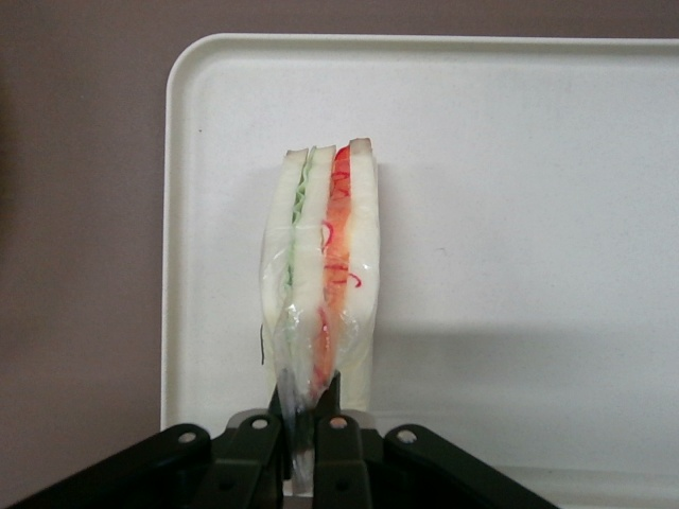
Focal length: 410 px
### does the camera sit more than 6 in from the spot at pixel (x=573, y=72)
yes

### What is the depth value of the spot at pixel (x=448, y=98), in inches?
9.4 in

### Is the spot at pixel (x=337, y=163) more remote from the camera than the spot at pixel (x=553, y=335)?
no

